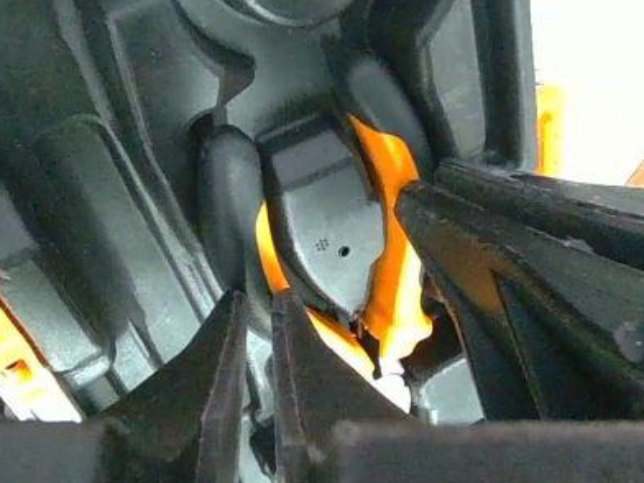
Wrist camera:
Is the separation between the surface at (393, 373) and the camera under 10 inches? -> yes
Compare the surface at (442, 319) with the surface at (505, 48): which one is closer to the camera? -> surface at (505, 48)
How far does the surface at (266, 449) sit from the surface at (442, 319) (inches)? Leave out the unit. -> 2.5
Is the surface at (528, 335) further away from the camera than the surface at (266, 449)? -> no
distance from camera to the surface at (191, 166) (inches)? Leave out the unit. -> 4.9
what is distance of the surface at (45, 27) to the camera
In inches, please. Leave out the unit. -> 4.2
